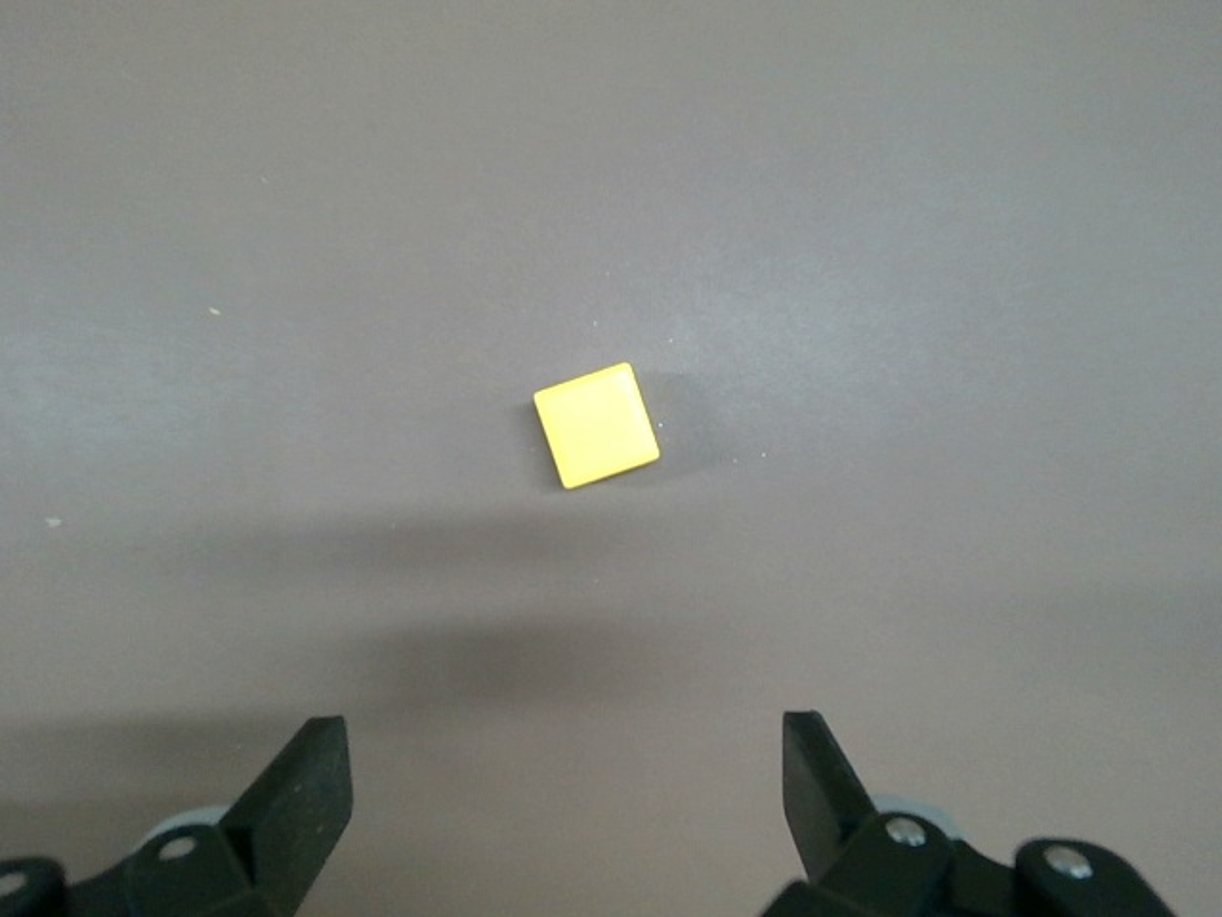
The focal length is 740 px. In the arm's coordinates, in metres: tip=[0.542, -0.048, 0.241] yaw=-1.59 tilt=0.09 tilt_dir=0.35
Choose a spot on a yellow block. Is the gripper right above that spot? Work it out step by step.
Yellow block: pixel (596, 421)
Spot straight below the gripper: (607, 557)
Error right in the picture ≈ -0.002 m
Error up in the picture ≈ 0.074 m
Picture right, in the arm's axes = (cos(yaw), sin(yaw)) = (cos(-1.59), sin(-1.59)) = (-0.019, -1.000)
Picture up, in the arm's axes = (-sin(yaw), cos(yaw)) = (1.000, -0.019)
Move = error right × picture right + error up × picture up = -0.002 × (-0.019, -1.000) + 0.074 × (1.000, -0.019) = (0.074, 0.001) m
New position = tip + move = (0.542, -0.048) + (0.074, 0.001) = (0.616, -0.047) m
Length of the move = √(0.074² + 0.001²) = 0.074 m
Lined up (within 0.02 m)? 0.074 ≥ 0.02, so no
